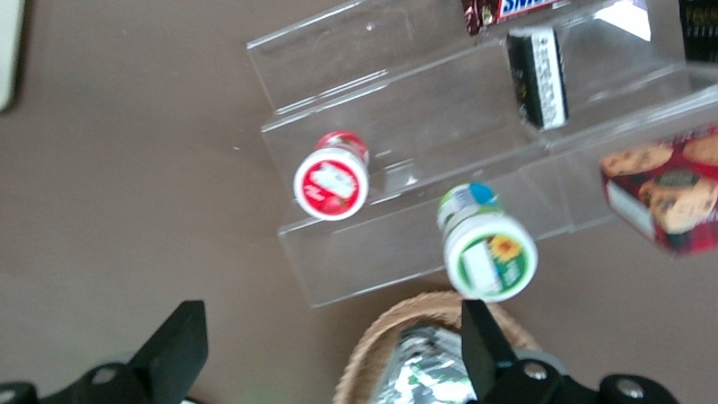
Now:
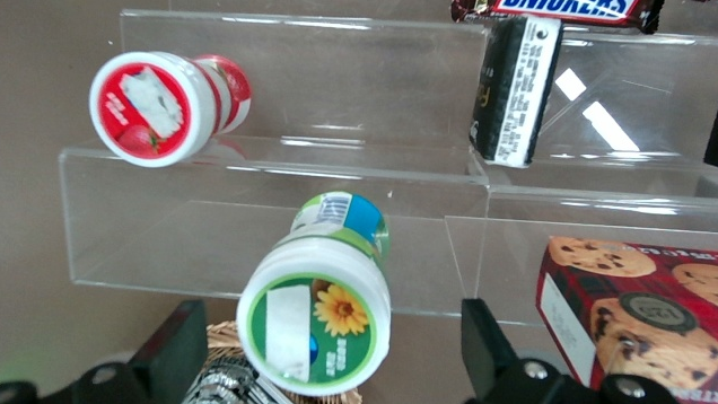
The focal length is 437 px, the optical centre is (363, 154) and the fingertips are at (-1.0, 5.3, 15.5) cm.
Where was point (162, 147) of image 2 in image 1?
[348, 203]
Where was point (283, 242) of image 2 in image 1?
[452, 227]
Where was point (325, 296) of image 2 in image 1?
[493, 244]
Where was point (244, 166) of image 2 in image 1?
[391, 195]
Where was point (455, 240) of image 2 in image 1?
[540, 185]
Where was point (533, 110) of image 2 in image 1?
[557, 86]
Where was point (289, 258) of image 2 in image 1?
[465, 233]
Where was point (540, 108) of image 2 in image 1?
[560, 83]
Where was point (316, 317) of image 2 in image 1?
[493, 256]
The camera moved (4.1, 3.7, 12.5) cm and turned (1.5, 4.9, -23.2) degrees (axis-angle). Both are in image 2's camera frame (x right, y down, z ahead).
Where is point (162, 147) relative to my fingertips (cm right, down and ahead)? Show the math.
In image 1: (348, 203)
Lens distortion: small
Without the rotation = (348, 203) rotated by (-1.5, -4.9, 23.2) degrees = (291, 197)
Disparity in x = 291 - 162 = 129 px
Pixels from centre = 291 - 363 = -72 px
Depth = (focal length * move right - pixels from centre * move ahead) / disparity = (437 * 4.1 - (-72) * 12.5) / 129 = (1791.7 - (-900)) / 129 = 2691.7 / 129 = 20.9 cm
Right of the camera = (x - centre x) * depth / focal length = (162 - 363) * 20.9 / 437 = -9.6 cm
Down from the camera = (y - centre y) * depth / focal length = (147 - 154) * 20.9 / 437 = -0.3 cm
From the fingertips = (right, down, depth) - fingertips = (-9.6, -0.3, 20.9) - (-1.0, 5.3, 15.5) = (-8.6, -5.6, 5.4) cm
Between the fingers? no
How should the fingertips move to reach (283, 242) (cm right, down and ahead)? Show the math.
In image 1: (452, 227)
Lens distortion: small
Without the rotation = (452, 227) rotated by (-1.5, -4.9, 23.2) degrees = (377, 259)
Disparity in x = 377 - 283 = 94 px
Pixels from centre = 377 - 363 = 14 px
Depth = (focal length * move right - pixels from centre * move ahead) / disparity = (437 * 4.1 - 14 * 12.5) / 94 = (1791.7 - 175) / 94 = 1616.7 / 94 = 17.2 cm
Right of the camera = (x - centre x) * depth / focal length = (283 - 363) * 17.2 / 437 = -3.1 cm
Down from the camera = (y - centre y) * depth / focal length = (242 - 154) * 17.2 / 437 = 3.5 cm
From the fingertips = (right, down, depth) - fingertips = (-3.1, 3.5, 17.2) - (-1.0, 5.3, 15.5) = (-2.1, -1.8, 1.7) cm
Between the fingers? no
